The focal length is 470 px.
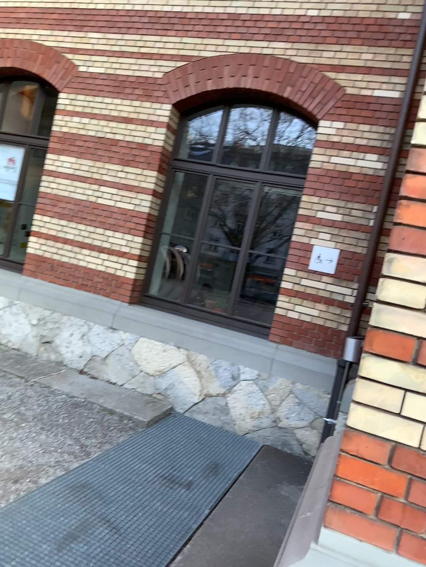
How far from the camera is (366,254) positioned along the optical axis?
181 inches

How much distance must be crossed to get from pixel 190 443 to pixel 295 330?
1.52 m

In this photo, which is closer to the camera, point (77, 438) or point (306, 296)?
point (77, 438)

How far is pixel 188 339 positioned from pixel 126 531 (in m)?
2.38

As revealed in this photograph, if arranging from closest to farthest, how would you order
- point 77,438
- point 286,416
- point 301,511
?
point 301,511, point 77,438, point 286,416

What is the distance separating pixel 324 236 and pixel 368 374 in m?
3.67

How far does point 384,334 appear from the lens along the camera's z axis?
1.27m

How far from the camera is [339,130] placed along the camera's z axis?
475 cm

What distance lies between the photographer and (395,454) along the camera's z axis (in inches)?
48.3

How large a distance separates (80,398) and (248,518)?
85.9 inches

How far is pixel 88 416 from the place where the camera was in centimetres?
430

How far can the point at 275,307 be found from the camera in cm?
489

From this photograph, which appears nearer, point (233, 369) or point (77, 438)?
point (77, 438)

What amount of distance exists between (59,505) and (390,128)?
426cm

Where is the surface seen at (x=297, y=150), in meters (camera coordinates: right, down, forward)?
(0.89, -1.32, 4.91)

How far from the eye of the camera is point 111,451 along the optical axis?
375 centimetres

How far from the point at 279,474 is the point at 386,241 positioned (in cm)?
232

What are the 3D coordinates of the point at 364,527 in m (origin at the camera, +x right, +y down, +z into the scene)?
(0.40, 0.67, 1.25)

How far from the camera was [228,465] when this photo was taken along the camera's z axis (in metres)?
3.96

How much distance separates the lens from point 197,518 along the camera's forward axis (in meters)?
3.04

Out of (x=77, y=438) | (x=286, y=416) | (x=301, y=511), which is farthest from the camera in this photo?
(x=286, y=416)

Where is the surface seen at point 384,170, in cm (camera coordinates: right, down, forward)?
(166, -103, 456)
